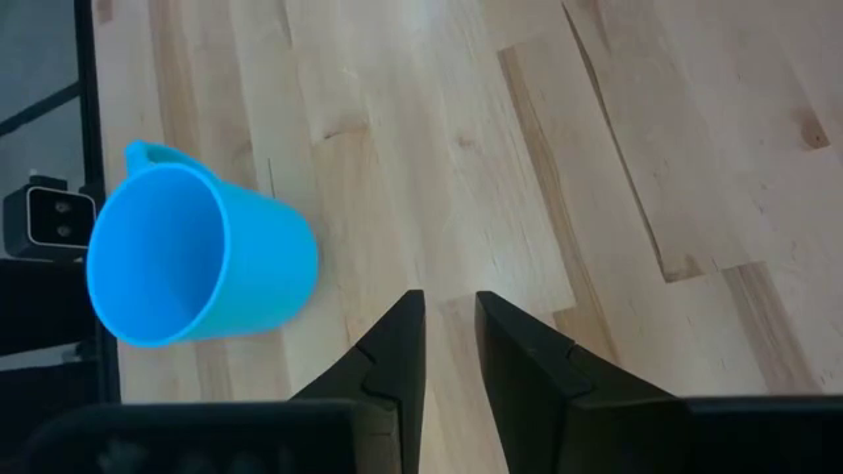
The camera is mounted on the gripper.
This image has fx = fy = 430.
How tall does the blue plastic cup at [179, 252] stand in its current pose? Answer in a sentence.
In this pose, the height of the blue plastic cup at [179, 252] is 4 inches.

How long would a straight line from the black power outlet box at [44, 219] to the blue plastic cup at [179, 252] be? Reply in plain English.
Straight-line distance, the black power outlet box at [44, 219] to the blue plastic cup at [179, 252]: 5 inches.

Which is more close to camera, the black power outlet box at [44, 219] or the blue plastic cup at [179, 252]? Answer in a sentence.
The nearer to the camera, of the black power outlet box at [44, 219] and the blue plastic cup at [179, 252], is the blue plastic cup.

